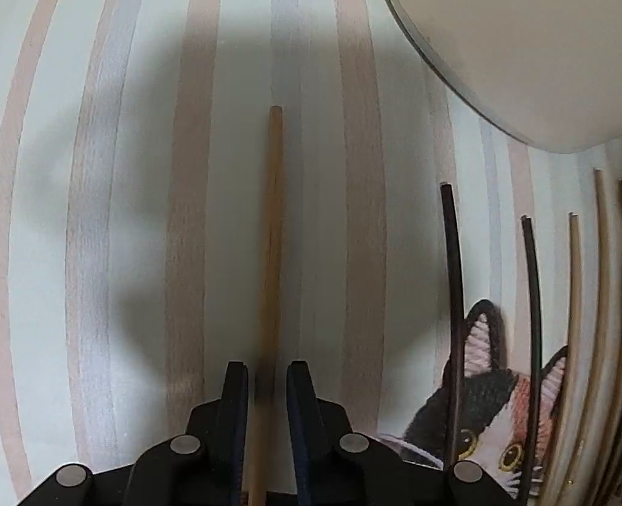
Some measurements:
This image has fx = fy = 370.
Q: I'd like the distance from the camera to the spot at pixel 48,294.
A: About 4.5 inches.
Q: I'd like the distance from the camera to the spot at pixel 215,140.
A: About 5.2 inches.
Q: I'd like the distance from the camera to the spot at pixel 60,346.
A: About 4.5 inches.
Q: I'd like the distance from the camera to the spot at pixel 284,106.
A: About 5.5 inches.
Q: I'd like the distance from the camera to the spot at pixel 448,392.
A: About 5.8 inches.
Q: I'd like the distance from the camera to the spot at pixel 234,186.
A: About 5.2 inches.
